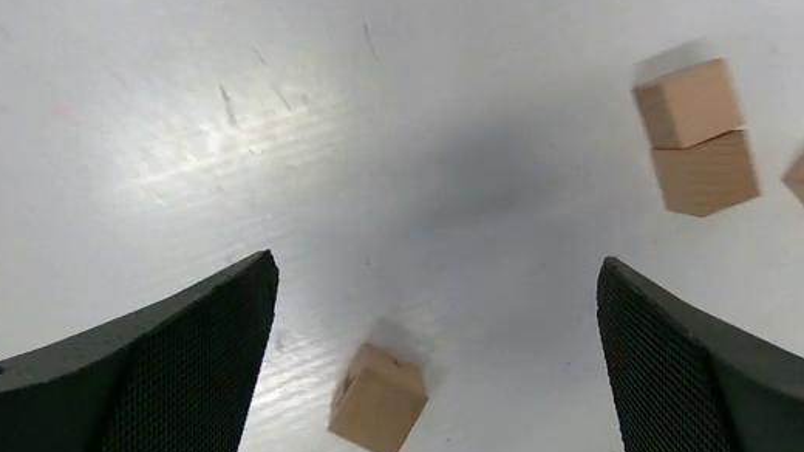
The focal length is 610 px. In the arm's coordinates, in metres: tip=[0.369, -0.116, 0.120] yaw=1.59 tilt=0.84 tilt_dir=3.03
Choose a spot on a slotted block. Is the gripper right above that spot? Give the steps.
Slotted block: at (708, 177)
Going straight down, the gripper lands at: (406, 220)
Error right in the image ≈ 0.124 m
Error up in the image ≈ 0.022 m
Image right, in the arm's axes = (cos(yaw), sin(yaw)) = (cos(1.59), sin(1.59)) = (-0.019, 1.000)
Image up, in the arm's axes = (-sin(yaw), cos(yaw)) = (-1.000, -0.019)
Move = error right × image right + error up × image up = 0.124 × (-0.019, 1.000) + 0.022 × (-1.000, -0.019) = (-0.024, 0.124) m
Target = tip + move = (0.369, -0.116) + (-0.024, 0.124) = (0.345, 0.008) m
Length of the move = √((-0.024)² + 0.124²) = 0.126 m
Lined up (within 0.02 m)? 0.126 ≥ 0.02, so no
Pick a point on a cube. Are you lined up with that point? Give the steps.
Cube: at (382, 397)
Going straight down, the gripper lands at: (406, 220)
Error right in the image ≈ -0.010 m
Error up in the image ≈ -0.068 m
Image right, in the arm's axes = (cos(yaw), sin(yaw)) = (cos(1.59), sin(1.59)) = (-0.019, 1.000)
Image up, in the arm's axes = (-sin(yaw), cos(yaw)) = (-1.000, -0.019)
Move = error right × image right + error up × image up = -0.010 × (-0.019, 1.000) + (-0.068) × (-1.000, -0.019) = (0.068, -0.009) m
Target = tip + move = (0.369, -0.116) + (0.068, -0.009) = (0.437, -0.125) m
Length of the move = √(0.068² + (-0.009)²) = 0.069 m
Lined up (within 0.02 m)? 0.069 ≥ 0.02, so no
